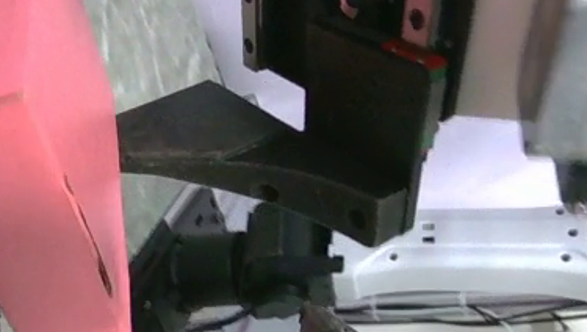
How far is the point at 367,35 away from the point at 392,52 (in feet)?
0.04

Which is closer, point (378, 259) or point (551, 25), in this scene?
point (551, 25)

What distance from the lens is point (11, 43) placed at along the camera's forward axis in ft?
0.43

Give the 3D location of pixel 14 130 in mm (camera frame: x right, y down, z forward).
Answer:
(-51, -7, 118)

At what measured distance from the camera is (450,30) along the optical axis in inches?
7.98

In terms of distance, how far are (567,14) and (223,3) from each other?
0.62 metres

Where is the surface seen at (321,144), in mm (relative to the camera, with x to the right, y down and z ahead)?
(9, -7, 240)

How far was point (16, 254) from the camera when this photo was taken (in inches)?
5.31

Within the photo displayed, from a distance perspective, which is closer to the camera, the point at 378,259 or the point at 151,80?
the point at 378,259

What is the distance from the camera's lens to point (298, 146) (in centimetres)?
24.0

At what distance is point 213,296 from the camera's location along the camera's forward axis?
0.54 m

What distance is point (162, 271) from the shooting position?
0.54 meters

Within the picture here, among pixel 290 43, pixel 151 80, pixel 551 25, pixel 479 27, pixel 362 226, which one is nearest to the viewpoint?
pixel 551 25

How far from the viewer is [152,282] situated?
525 millimetres

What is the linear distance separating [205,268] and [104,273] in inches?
15.58

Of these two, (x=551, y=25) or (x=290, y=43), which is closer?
(x=551, y=25)

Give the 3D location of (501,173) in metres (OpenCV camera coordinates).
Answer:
(0.222, 0.010, 0.787)

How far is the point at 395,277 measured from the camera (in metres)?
0.49

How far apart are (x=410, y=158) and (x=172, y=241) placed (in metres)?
0.38

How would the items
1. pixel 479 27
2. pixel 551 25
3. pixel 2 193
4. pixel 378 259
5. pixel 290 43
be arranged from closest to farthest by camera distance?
pixel 2 193, pixel 551 25, pixel 479 27, pixel 290 43, pixel 378 259

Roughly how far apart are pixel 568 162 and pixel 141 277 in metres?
0.41

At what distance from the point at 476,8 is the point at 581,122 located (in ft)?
0.16

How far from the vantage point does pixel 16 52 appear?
0.13m
